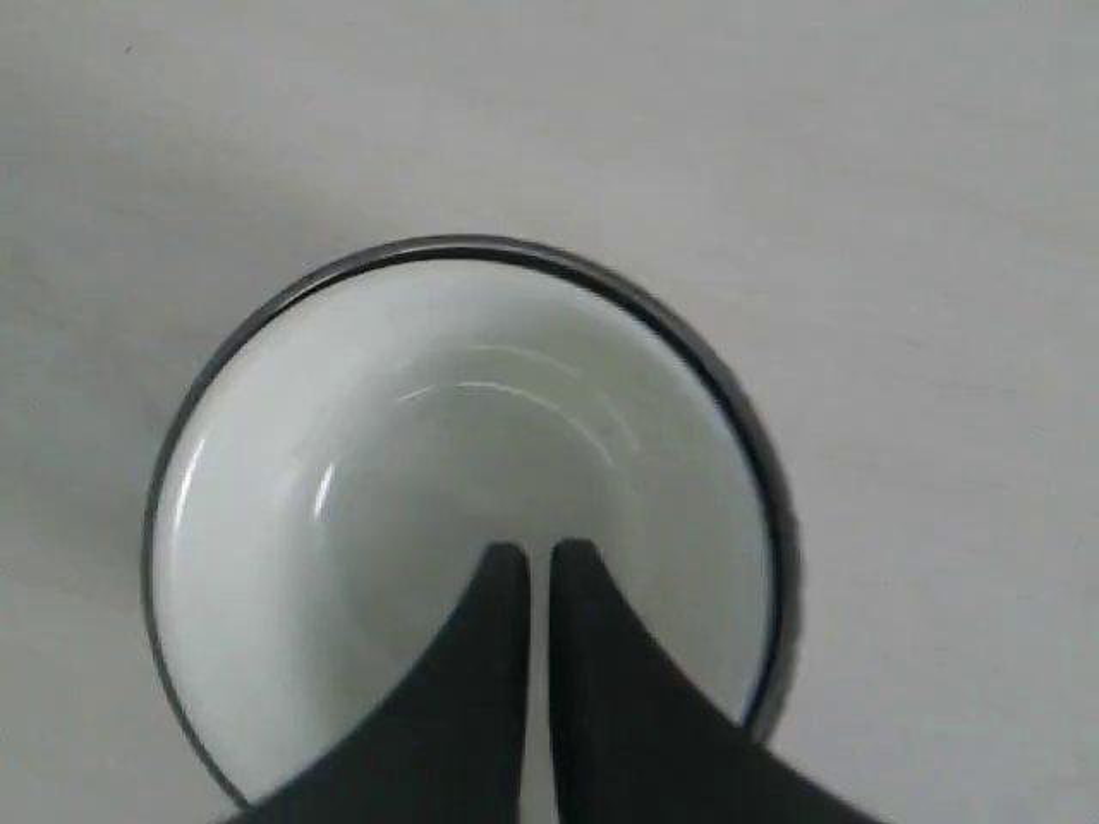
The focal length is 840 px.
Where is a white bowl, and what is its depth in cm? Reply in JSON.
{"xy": [443, 395], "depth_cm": 22.0}
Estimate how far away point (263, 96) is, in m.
0.275
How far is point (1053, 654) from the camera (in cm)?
24.8
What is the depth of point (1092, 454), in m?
0.252
